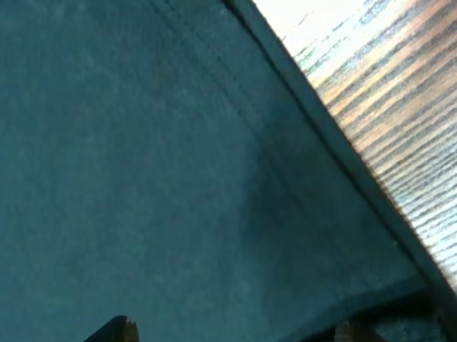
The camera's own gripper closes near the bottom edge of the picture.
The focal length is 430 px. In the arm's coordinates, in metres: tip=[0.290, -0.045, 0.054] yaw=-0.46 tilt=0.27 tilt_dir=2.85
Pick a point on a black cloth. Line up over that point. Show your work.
Black cloth: pixel (91, 167)
Where the gripper would land: (282, 204)
Error right in the image ~ -0.077 m
Error up in the image ~ 0.004 m
Image right, in the arm's axes = (cos(yaw), sin(yaw)) = (cos(-0.46), sin(-0.46)) = (0.896, -0.444)
Image up, in the arm's axes = (-sin(yaw), cos(yaw)) = (0.444, 0.896)
Move = error right * image right + error up * image up = -0.077 * (0.896, -0.444) + 0.004 * (0.444, 0.896) = (-0.067, 0.038) m
New position = tip + move = (0.290, -0.045) + (-0.067, 0.038) = (0.223, -0.007) m
Length of the move = sqrt((-0.067)**2 + 0.038**2) = 0.077 m
Lined up before moving (within 0.02 m)? 0.077 >= 0.02, so no
